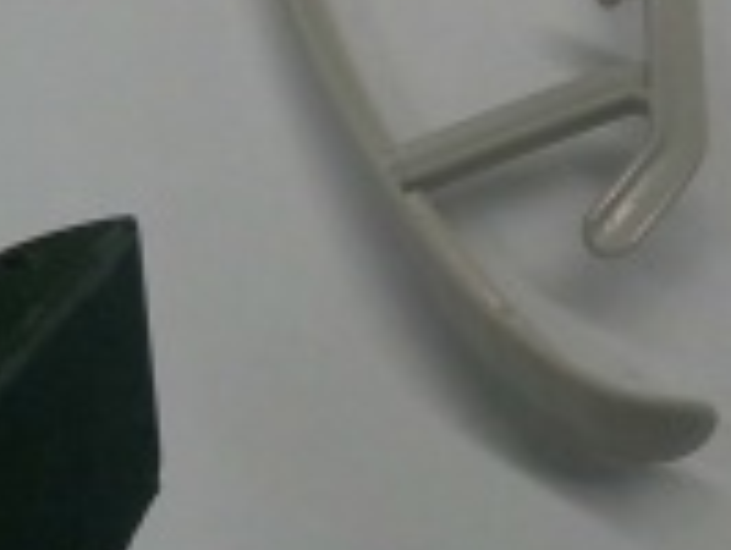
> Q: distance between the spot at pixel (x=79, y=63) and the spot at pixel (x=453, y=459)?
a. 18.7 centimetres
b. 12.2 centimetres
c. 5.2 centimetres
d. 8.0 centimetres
b
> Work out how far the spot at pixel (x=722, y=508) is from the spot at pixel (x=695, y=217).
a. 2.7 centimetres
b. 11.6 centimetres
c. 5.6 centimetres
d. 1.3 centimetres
c
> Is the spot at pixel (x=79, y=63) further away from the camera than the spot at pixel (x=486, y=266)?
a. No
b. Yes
b
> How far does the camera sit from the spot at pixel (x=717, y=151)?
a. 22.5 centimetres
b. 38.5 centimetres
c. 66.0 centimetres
a
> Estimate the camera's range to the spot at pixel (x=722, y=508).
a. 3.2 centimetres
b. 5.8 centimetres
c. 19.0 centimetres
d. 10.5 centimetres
c
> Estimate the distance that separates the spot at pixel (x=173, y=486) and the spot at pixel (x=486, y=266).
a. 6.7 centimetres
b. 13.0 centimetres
a
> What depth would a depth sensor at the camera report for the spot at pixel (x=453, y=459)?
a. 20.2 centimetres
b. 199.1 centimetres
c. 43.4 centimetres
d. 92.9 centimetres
a
